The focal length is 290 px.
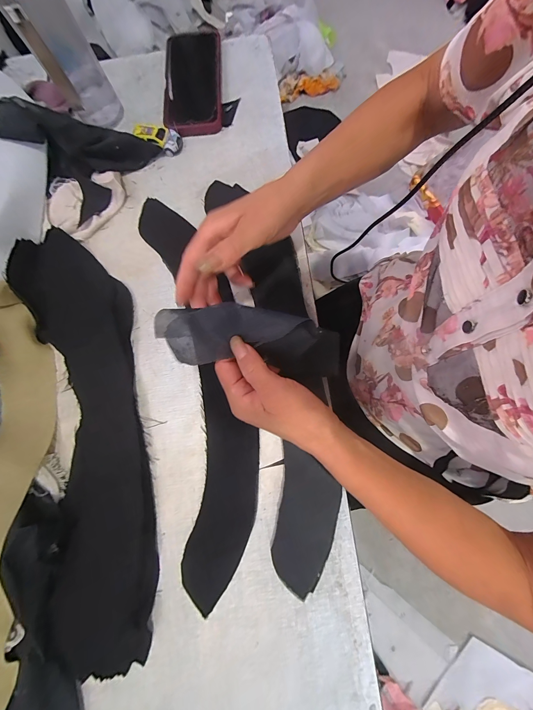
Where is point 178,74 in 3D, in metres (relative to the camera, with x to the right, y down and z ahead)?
(-0.145, -0.470, 0.495)

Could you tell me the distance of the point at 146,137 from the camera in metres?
0.392

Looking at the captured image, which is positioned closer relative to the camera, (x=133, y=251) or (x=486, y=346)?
(x=486, y=346)

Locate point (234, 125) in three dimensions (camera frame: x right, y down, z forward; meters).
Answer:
(-0.043, -0.321, 0.410)

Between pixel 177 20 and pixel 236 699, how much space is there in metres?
1.563

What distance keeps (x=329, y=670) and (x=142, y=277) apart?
464 millimetres

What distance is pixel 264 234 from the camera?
0.240m

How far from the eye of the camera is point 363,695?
272mm

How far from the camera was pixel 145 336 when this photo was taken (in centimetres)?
35.9

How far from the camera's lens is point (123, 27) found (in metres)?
0.858

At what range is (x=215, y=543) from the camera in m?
0.308

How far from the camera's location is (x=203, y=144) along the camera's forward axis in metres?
0.409

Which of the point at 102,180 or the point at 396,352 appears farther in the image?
the point at 102,180

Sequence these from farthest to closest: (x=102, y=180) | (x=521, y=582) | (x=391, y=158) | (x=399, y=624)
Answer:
(x=399, y=624) → (x=102, y=180) → (x=391, y=158) → (x=521, y=582)

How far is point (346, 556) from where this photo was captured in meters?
0.294

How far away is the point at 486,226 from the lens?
0.194 meters

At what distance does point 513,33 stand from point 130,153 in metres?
0.403

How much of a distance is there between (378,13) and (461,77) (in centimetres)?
117.4

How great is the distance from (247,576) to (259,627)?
4.7 cm

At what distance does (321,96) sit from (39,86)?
0.815 meters

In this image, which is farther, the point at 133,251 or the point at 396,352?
the point at 133,251

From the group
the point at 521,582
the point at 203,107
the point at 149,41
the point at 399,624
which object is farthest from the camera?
the point at 149,41

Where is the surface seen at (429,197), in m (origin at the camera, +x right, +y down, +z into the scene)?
(0.392, -0.379, 0.684)
